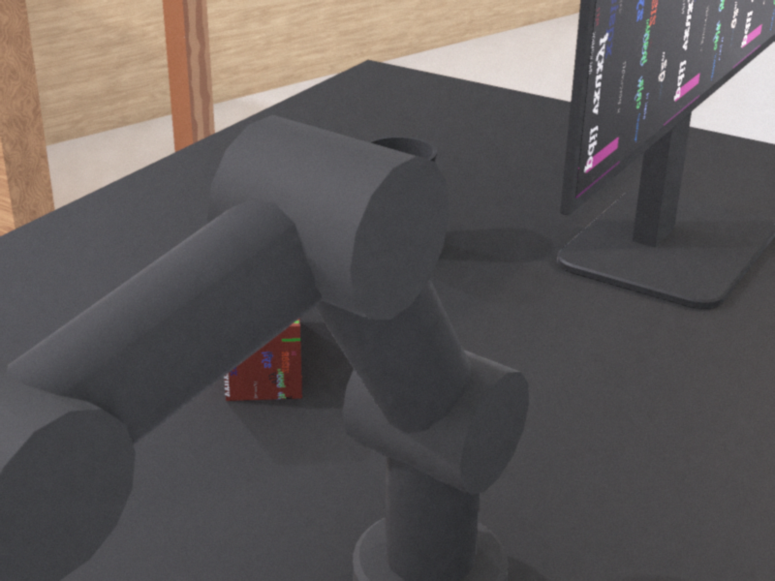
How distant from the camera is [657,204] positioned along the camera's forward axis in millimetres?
1148

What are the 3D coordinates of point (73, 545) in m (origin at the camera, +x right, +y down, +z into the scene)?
(-0.126, 0.103, 0.463)

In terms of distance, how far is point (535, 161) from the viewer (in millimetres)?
1388

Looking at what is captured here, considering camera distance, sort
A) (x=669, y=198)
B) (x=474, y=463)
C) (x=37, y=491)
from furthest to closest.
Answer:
(x=669, y=198)
(x=474, y=463)
(x=37, y=491)

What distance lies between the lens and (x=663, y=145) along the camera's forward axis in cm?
111.9

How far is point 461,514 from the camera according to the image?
2.250 feet

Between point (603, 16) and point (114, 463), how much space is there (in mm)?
540

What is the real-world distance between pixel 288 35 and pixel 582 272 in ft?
10.386

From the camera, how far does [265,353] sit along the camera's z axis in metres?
0.919

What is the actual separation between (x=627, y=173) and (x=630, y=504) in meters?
0.612

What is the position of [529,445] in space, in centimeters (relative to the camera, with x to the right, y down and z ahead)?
(11.0, 12.0, 89.1)

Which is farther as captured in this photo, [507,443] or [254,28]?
[254,28]

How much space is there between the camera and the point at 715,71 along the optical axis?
114.2 cm

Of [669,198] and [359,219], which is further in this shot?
[669,198]

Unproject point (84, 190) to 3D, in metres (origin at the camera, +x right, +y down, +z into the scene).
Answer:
(-0.887, -0.294, 3.374)

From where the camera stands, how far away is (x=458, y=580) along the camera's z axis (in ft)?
2.335

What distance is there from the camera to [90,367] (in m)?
0.460

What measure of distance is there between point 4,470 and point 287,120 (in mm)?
205

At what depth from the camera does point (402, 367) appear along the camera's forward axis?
58.5cm

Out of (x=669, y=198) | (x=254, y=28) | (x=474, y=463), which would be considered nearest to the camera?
(x=474, y=463)

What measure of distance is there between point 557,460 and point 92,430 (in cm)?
49.5

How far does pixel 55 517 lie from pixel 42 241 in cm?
78.1

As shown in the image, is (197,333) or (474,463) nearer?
(197,333)
